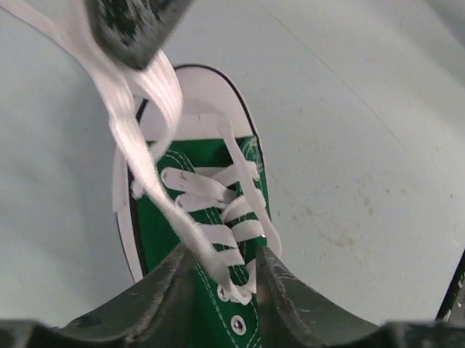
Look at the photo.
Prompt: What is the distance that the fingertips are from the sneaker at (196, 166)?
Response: Looks like 7.1 centimeters.

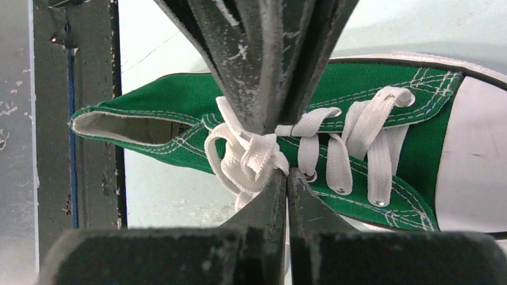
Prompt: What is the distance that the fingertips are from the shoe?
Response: Looks like 6.6 centimeters.

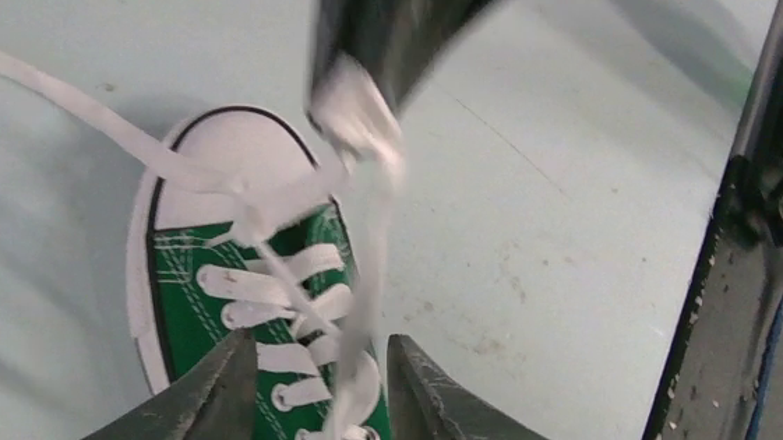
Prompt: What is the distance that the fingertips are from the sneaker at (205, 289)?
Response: Looks like 7.6 centimeters.

